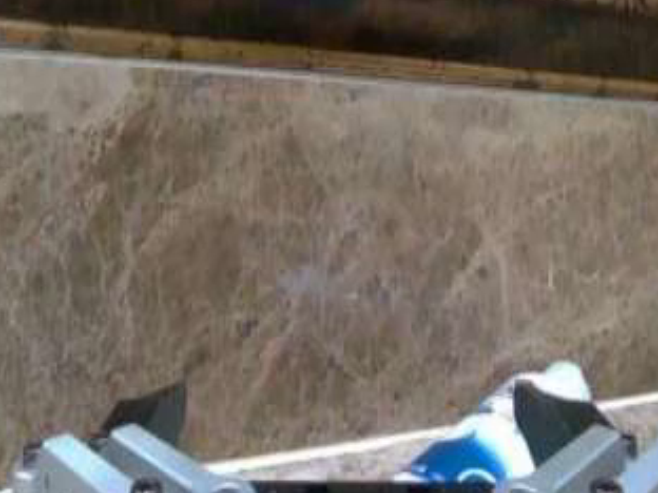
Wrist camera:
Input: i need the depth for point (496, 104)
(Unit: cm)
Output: Depth: 29 cm.
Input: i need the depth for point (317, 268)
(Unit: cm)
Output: Depth: 28 cm.
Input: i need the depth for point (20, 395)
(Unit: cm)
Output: Depth: 24 cm.
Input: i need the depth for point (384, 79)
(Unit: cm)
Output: Depth: 27 cm.
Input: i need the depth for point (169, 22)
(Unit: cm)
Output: Depth: 23 cm.
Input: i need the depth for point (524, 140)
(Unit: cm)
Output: Depth: 30 cm.
